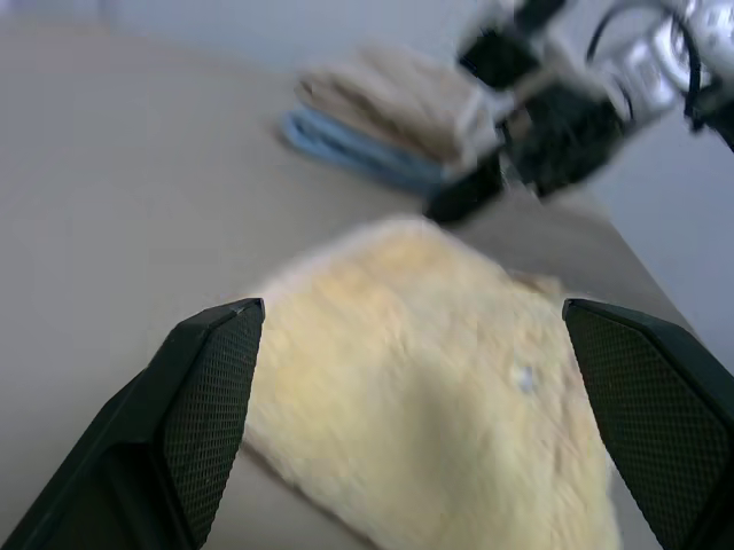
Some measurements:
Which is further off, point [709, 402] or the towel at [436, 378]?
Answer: towel at [436, 378]
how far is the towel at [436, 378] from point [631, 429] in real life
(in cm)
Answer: 9.1
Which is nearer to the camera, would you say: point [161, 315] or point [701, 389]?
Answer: point [701, 389]
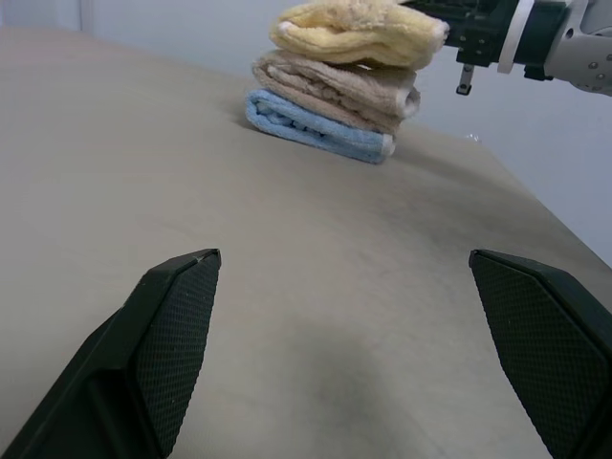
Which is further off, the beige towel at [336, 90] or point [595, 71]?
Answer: beige towel at [336, 90]
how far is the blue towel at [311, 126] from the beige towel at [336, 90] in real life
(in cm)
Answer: 4.1
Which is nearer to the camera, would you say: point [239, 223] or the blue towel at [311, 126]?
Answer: point [239, 223]
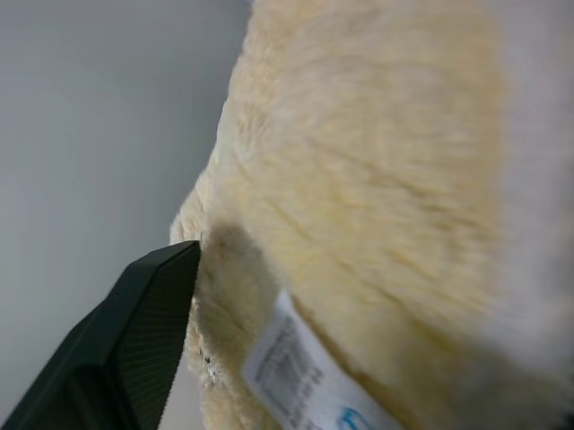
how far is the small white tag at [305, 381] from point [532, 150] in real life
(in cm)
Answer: 6.7
